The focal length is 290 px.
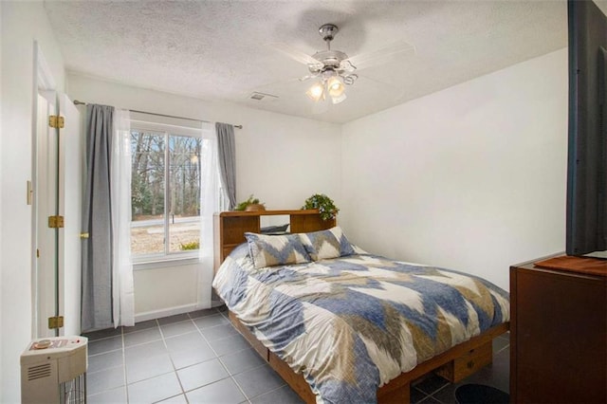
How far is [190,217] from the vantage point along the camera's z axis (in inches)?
143

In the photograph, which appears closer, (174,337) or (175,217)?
(174,337)

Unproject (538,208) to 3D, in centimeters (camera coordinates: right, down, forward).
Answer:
(213, 6, 266)

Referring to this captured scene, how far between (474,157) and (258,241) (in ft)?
8.03

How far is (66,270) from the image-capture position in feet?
7.58

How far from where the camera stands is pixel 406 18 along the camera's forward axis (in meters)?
2.05

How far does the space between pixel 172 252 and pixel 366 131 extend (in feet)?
10.3

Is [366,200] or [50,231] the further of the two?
[366,200]

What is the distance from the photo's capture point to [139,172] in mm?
3359

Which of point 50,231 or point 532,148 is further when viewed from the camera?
point 532,148

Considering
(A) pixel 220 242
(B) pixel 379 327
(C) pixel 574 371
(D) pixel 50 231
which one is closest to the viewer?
(C) pixel 574 371

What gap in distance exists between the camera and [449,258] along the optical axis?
3354mm

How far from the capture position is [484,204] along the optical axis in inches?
120

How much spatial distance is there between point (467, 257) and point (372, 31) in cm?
248

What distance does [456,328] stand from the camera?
193 centimetres

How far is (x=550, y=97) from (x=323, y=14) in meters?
2.14

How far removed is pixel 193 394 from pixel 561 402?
6.81ft

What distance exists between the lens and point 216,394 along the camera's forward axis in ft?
6.66

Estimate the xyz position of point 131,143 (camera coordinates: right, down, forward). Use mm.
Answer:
(-1910, -647, 3254)

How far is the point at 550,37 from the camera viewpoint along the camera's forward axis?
7.59ft

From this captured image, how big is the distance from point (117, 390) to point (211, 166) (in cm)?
233

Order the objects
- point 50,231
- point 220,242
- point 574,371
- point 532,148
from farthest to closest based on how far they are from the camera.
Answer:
1. point 220,242
2. point 532,148
3. point 50,231
4. point 574,371

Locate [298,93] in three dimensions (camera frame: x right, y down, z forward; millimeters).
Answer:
(-62, -1282, 3461)
